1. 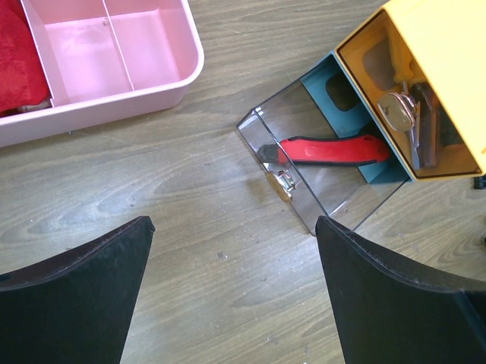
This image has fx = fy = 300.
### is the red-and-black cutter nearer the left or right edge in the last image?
right

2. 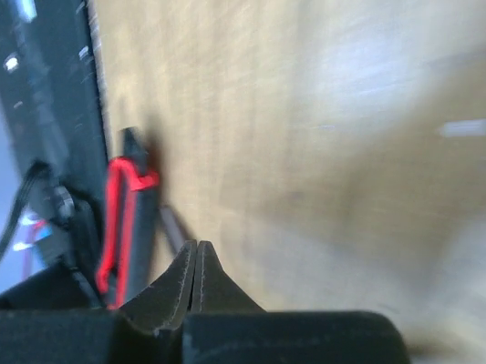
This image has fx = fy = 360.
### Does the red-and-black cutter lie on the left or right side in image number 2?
left

